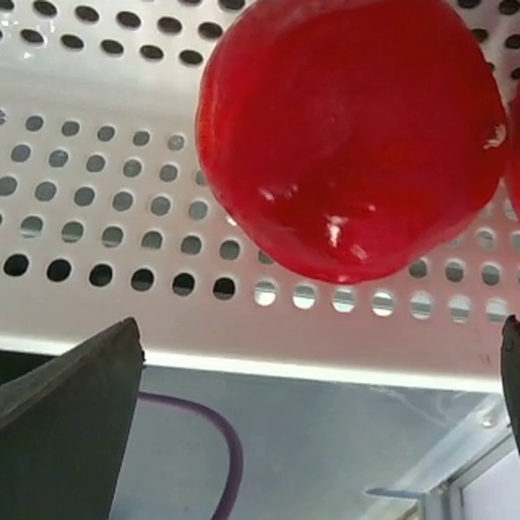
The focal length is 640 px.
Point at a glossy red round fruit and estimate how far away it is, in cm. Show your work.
Pixel: (353, 117)
Opposite edges: (220, 202), (475, 44)
Span in the image = √((475 - 220)² + (202 - 44)²) = 300 px
Physical span ≈ 6.8 cm
Distance = focal length × physical span / span in the image = 640 × 6.8 / 300 = 14.5 cm
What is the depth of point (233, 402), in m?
0.407
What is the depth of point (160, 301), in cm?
17.8
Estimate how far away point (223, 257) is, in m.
0.190
